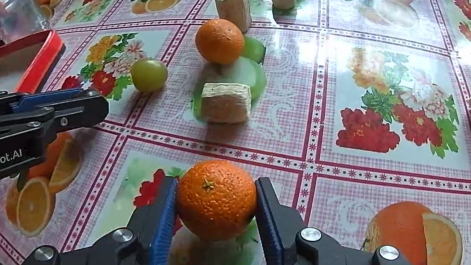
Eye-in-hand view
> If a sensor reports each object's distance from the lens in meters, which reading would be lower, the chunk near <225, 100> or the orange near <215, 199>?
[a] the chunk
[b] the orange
b
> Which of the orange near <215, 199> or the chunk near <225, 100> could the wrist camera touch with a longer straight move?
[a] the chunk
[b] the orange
a
